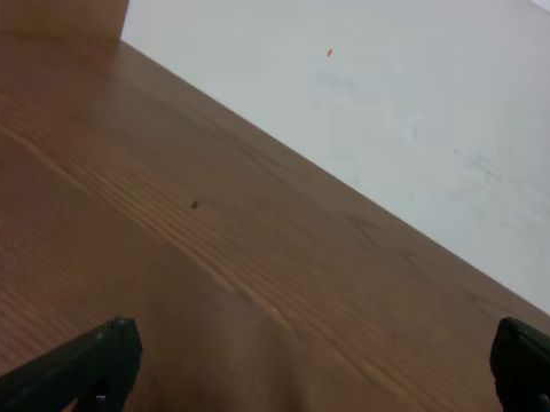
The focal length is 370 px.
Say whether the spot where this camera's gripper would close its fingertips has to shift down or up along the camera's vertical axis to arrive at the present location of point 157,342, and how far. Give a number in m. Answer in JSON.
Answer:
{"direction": "down", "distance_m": 0.063}

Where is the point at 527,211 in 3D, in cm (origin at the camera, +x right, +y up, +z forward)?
(40.1, -0.8, 55.2)

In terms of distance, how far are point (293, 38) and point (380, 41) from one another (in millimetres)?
140

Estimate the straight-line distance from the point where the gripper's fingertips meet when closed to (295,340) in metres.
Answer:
0.243

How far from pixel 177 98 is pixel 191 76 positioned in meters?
0.099

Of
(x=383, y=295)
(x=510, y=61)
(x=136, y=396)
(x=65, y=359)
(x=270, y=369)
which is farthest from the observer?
(x=510, y=61)

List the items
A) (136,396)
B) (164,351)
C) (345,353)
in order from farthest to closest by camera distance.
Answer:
1. (345,353)
2. (164,351)
3. (136,396)

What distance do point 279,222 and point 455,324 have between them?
0.843 feet

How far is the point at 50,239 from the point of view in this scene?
30.2cm

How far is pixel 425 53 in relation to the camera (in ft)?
1.742

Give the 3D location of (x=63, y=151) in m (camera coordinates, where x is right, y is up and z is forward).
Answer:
(-0.212, 0.055, 0.394)

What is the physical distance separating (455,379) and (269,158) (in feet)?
1.286

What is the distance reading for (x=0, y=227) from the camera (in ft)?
0.959

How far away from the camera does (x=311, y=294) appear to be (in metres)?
0.377

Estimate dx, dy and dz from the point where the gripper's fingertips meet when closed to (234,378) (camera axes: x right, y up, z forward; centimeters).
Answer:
(-3.7, -9.1, 17.8)

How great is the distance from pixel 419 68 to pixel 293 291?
1.288ft

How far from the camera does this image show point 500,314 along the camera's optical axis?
1.699 feet

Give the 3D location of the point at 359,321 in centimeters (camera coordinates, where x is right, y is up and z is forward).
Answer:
(8.7, -11.9, 37.6)

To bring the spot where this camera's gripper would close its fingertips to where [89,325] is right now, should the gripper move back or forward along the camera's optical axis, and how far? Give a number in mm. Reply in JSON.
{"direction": "forward", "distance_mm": 166}

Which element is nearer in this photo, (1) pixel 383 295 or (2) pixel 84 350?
(2) pixel 84 350

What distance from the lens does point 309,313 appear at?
14.06 inches

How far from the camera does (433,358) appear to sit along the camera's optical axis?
1.239 feet

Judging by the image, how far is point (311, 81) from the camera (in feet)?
2.005

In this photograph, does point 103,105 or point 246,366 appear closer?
point 246,366

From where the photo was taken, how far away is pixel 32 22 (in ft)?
1.848

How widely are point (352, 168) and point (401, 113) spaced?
0.123 m
